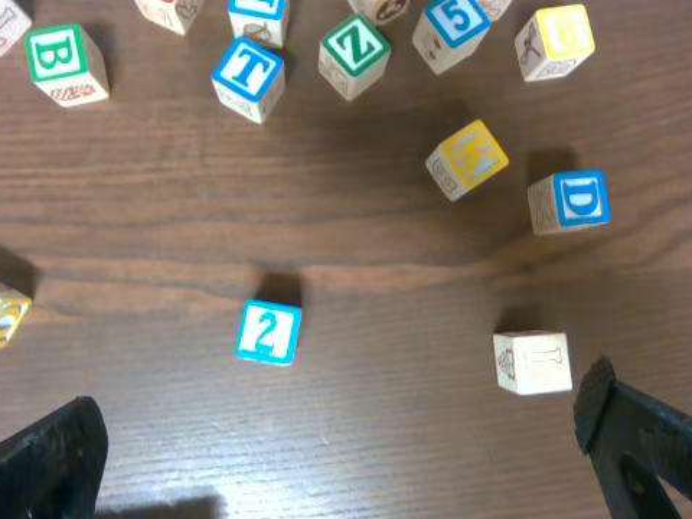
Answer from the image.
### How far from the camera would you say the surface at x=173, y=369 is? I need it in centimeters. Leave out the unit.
26.4

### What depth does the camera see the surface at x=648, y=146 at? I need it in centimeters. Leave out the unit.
30.8

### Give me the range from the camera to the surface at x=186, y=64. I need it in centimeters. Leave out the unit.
28.4

